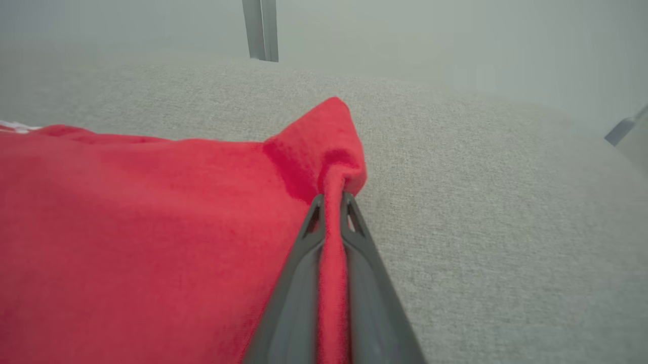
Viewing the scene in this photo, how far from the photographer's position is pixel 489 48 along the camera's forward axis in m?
0.54

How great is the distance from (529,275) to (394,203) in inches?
3.33

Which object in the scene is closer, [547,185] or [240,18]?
[547,185]

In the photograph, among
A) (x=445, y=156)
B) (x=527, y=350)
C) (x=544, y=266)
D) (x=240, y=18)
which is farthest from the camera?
(x=240, y=18)

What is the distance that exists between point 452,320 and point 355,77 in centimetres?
27.1

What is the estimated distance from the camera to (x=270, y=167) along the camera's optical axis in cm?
12.9

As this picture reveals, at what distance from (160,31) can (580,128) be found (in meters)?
0.84

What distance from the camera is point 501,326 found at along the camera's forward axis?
0.392 feet

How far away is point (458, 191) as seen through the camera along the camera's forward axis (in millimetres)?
177

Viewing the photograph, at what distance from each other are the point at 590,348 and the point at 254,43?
70.8cm

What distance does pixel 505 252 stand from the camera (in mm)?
148

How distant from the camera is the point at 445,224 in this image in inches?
6.15

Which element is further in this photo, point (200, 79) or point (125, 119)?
point (200, 79)

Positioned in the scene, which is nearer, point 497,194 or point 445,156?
point 497,194

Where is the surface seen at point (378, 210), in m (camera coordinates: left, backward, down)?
(-0.035, -0.158, 0.018)

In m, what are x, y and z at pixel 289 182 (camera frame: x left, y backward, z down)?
(0.017, -0.123, 0.000)

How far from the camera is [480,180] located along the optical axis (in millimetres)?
188

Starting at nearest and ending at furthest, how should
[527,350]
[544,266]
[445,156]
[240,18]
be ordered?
[527,350] < [544,266] < [445,156] < [240,18]

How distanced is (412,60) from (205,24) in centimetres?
49.7

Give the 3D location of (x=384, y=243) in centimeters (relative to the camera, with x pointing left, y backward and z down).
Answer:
(-3.5, -14.2, 3.5)

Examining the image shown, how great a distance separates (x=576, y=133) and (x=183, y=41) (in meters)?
0.79

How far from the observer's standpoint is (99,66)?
25.6 centimetres

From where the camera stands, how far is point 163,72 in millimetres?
257
